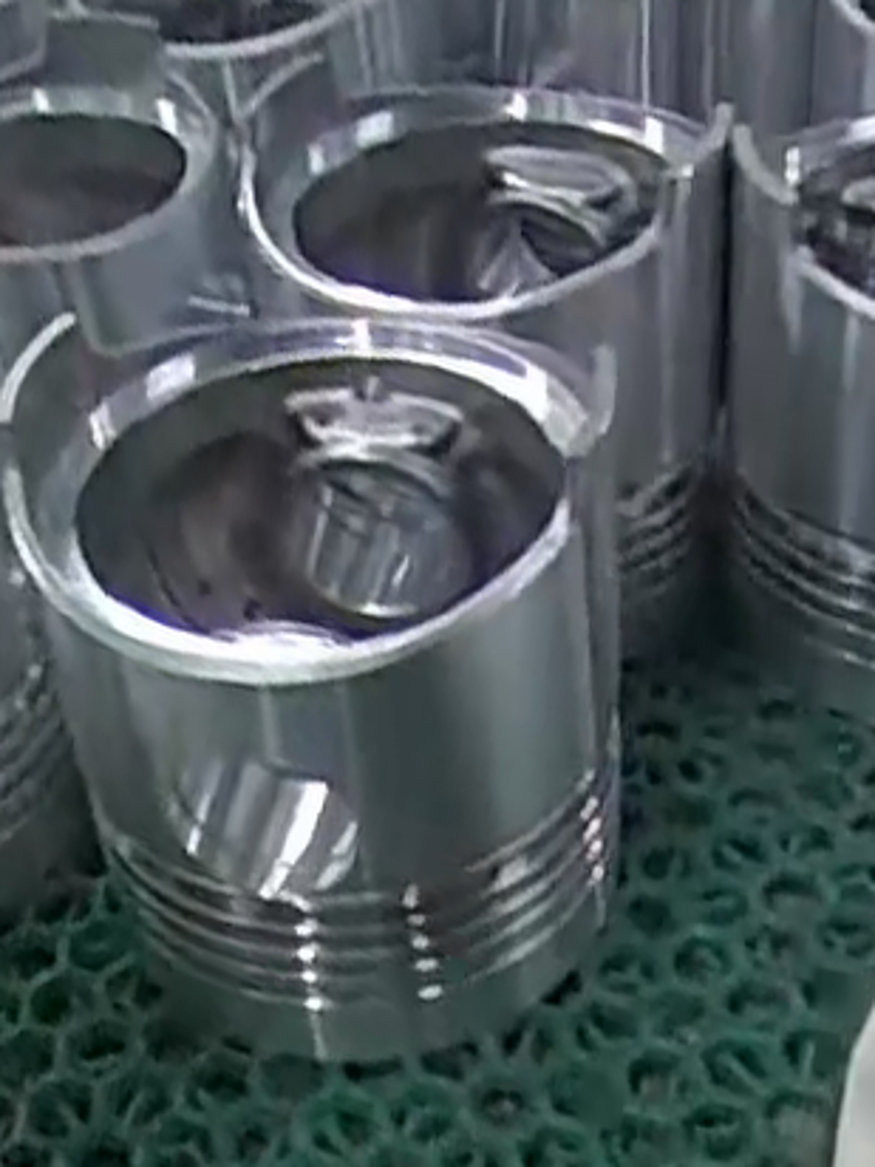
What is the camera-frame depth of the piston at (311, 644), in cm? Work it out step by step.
Edges: (311, 320), (315, 1061)
Real size parallel to the image plane ≈ 11.6 cm
Apparent size = sqrt((315 - 311)^2 + (1061 - 320)^2) = 741 px
Focal length ≈ 1760 px
Depth = focal length * real size / apparent size = 1760 * 11.6 / 741 = 27.6 cm
